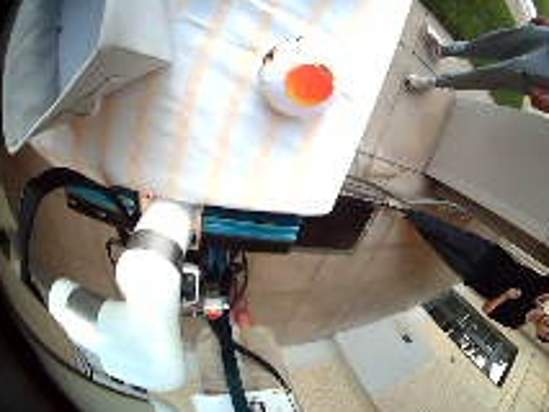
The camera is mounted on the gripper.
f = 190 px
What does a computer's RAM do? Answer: It temporarily holds the data and programs the computer is currently using.
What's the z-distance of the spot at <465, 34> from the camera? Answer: 618 millimeters
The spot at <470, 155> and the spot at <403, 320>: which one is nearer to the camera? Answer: the spot at <470, 155>
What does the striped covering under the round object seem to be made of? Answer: It seems to be made of fabric.
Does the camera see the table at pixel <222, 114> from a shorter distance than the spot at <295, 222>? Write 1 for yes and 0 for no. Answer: 1
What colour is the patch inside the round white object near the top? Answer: It is a bright reddish-orange.
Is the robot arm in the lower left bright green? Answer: No, it's white.
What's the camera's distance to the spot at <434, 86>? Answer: 792 millimeters
